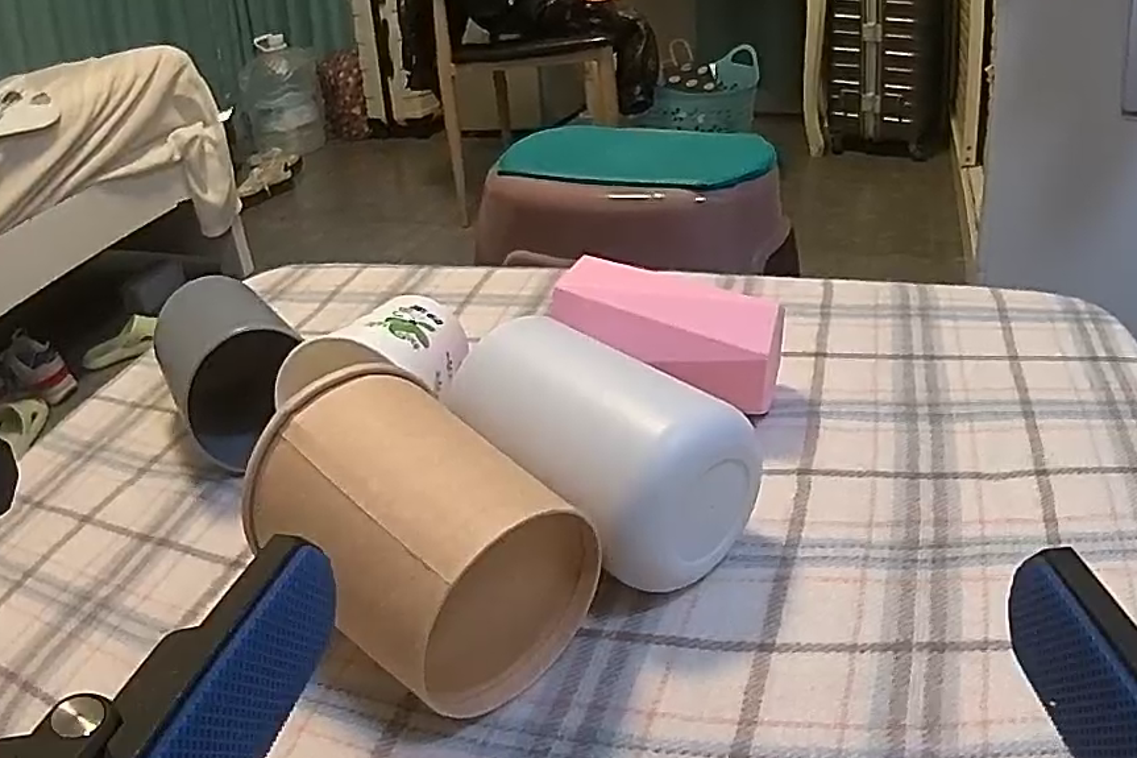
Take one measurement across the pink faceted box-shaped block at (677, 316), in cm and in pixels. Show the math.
Physical span: about 10.2 cm
Endpoints: (573, 265), (778, 366)
Span in the image = sqrt((778 - 573)^2 + (366 - 265)^2) = 229 px
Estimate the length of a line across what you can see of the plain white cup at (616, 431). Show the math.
Physical span: about 11.5 cm
Endpoints: (510, 322), (729, 548)
Span in the image = sqrt((729 - 510)^2 + (548 - 322)^2) = 315 px
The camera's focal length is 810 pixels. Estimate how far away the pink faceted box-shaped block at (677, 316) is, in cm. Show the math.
Distance = focal length * physical span / span in the image = 810 * 10.2 / 229 = 36.1 cm
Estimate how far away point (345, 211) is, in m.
2.172
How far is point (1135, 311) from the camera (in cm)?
118.9
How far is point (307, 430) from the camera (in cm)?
22.6
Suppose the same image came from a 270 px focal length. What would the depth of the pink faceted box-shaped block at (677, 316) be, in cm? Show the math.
Distance = focal length * physical span / span in the image = 270 * 10.2 / 229 = 12.0 cm
